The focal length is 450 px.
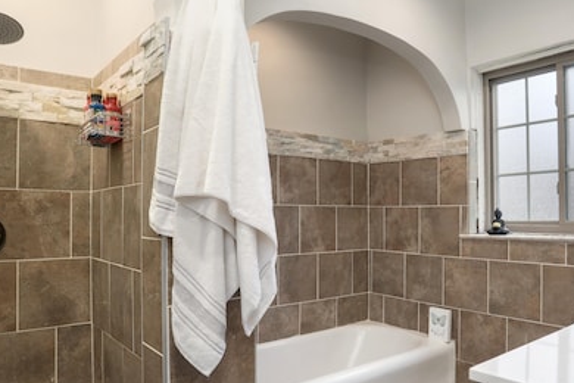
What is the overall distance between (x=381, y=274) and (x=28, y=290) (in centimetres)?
215

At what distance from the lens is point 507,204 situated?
2.72 metres

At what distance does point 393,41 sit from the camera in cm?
249

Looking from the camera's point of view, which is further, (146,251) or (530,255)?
(530,255)

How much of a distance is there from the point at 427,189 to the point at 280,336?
1368 mm

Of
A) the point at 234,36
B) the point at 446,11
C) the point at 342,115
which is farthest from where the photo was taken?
the point at 342,115

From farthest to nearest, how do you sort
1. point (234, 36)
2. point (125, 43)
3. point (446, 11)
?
point (446, 11) > point (125, 43) > point (234, 36)

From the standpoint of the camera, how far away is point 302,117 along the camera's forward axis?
3.10m

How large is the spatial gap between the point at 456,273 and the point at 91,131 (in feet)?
6.98

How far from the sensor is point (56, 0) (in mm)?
2418

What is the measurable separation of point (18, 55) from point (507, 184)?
8.98 ft

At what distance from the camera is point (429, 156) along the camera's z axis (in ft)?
9.62

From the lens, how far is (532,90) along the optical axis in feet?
8.66

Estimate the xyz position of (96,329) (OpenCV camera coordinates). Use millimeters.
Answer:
(-942, 697, 2315)

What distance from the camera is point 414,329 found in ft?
9.59

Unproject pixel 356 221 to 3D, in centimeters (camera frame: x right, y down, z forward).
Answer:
(53, 23, 327)

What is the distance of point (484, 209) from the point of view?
108 inches

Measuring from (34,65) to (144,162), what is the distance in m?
1.07

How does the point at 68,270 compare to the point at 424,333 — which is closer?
the point at 68,270

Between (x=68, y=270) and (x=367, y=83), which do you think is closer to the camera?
(x=68, y=270)

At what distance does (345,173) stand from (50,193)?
1.81 m

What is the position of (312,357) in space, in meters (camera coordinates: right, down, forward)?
(0.18, 1.11, 2.91)

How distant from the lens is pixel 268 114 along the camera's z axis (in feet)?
9.69
